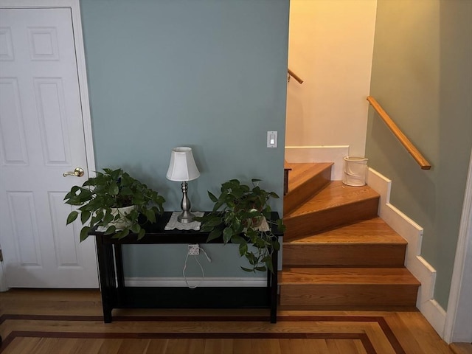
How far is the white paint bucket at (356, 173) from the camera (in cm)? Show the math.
Edge pixels: (354, 156), (354, 186)
Actual size ≈ 28.6 cm
Size in the image = 186 - 156 = 30 px
Focal length ≈ 370 px
Distance = focal length · actual size / size in the image = 370 · 28.6 / 30 = 352.7 cm
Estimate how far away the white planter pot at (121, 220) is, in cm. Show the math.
Edge pixels: (108, 225), (134, 205)
Actual size ≈ 19.2 cm
Size in the image = √((134 - 108)² + (225 - 205)²) = 33 px
Distance = focal length · actual size / size in the image = 370 · 19.2 / 33 = 215.3 cm
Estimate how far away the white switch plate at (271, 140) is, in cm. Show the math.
Edge pixels: (272, 131), (272, 147)
Actual size ≈ 11.0 cm
Size in the image = 147 - 131 = 16 px
Distance = focal length · actual size / size in the image = 370 · 11.0 / 16 = 254.4 cm
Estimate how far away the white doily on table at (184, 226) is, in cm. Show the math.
Edge pixels: (166, 224), (201, 224)
Actual size ≈ 21.4 cm
Size in the image = 201 - 166 = 35 px
Distance = focal length · actual size / size in the image = 370 · 21.4 / 35 = 226.2 cm
